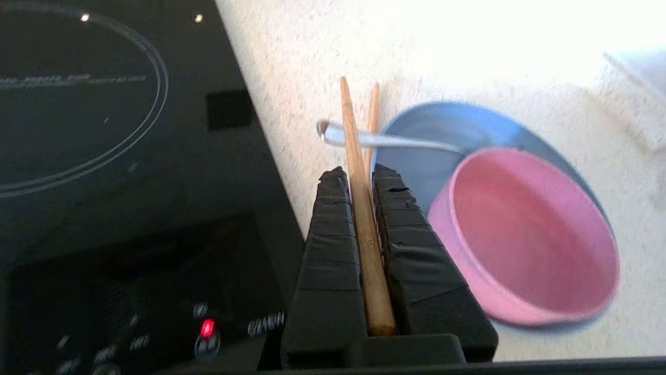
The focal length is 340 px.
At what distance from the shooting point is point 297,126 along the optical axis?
0.916ft

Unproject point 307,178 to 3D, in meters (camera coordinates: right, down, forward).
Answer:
(-0.018, -0.010, 0.252)

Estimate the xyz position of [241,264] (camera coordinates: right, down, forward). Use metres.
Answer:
(-0.054, 0.044, 0.203)

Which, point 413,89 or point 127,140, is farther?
point 413,89

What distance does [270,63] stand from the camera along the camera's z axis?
12.45 inches

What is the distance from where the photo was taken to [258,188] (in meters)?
0.233

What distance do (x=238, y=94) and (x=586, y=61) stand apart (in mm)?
431

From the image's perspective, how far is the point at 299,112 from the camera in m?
0.288

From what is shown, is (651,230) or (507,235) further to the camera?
(651,230)

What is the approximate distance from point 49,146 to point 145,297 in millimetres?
127

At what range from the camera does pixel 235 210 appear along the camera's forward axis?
221mm

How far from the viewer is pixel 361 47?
36.3 centimetres

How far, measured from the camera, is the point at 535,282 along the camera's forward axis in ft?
0.698

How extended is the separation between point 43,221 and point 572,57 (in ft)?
1.874

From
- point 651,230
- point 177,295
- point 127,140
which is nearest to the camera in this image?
point 177,295

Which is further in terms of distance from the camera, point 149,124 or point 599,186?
point 599,186

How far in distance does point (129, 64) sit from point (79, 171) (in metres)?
0.107

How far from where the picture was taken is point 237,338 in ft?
0.593

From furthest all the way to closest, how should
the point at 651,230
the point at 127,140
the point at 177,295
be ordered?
the point at 651,230 > the point at 127,140 > the point at 177,295

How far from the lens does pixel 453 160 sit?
29.1cm

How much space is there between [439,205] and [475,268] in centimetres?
4.5

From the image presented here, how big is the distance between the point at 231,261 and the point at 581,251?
0.697 ft

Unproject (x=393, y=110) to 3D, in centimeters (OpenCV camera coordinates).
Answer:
(5.8, -7.6, 31.6)
